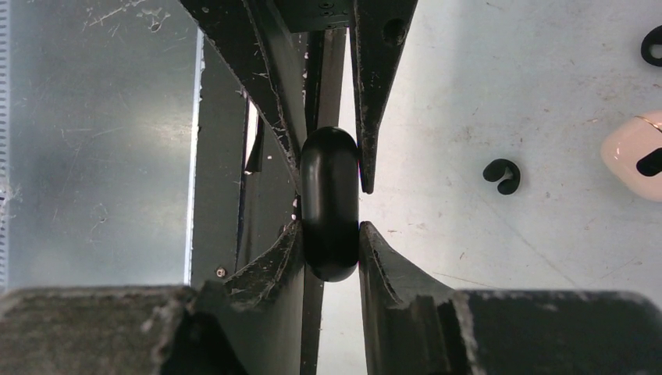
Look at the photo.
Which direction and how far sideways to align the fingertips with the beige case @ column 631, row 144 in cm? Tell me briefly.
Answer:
Best guess: 18.5 cm right.
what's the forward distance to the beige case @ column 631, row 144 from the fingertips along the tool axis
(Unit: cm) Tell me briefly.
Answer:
7.0 cm forward.
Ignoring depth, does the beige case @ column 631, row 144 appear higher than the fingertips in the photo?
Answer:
Yes.
